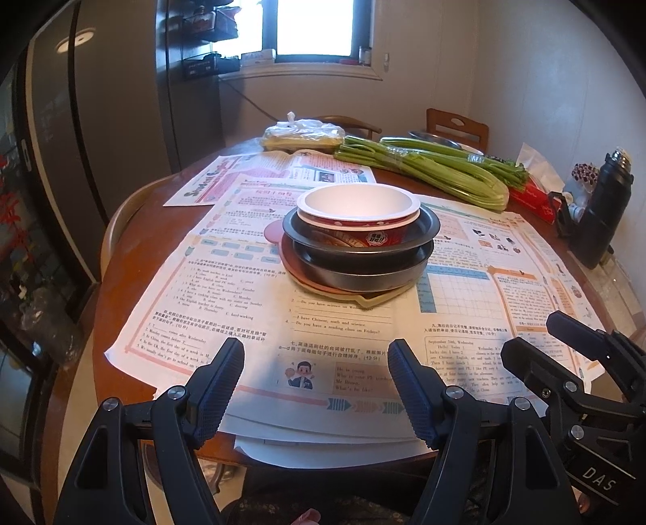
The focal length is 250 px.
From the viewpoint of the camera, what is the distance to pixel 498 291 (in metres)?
0.24

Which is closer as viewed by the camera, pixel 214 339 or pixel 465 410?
pixel 465 410

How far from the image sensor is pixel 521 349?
9.2 centimetres

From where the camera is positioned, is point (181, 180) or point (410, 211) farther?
point (181, 180)

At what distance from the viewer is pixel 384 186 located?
0.741ft

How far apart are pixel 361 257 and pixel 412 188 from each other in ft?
1.10

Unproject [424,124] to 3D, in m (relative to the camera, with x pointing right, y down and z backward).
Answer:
(0.647, -0.932, -1.227)

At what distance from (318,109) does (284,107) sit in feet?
0.64

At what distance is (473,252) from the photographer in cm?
29.7

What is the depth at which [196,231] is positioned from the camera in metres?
0.30

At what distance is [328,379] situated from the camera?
0.18 metres

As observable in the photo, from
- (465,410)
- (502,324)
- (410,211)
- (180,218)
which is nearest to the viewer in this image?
(465,410)

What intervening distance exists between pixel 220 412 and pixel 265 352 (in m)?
0.11

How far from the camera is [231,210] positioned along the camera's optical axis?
34.4 centimetres

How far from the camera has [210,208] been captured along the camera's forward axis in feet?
1.16

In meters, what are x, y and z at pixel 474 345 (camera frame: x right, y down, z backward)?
(0.146, 0.065, -0.195)

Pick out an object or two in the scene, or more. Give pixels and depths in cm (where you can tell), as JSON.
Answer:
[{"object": "desk", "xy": [133, 250], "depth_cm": 27.9}, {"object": "reddish plate", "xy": [291, 263], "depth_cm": 21.4}, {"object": "white-lined paper bowl", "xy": [359, 212]}, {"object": "beige tray", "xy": [379, 299], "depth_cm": 20.8}, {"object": "spread newspapers", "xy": [323, 343], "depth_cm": 20.0}]

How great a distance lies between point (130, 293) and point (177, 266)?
0.07 meters
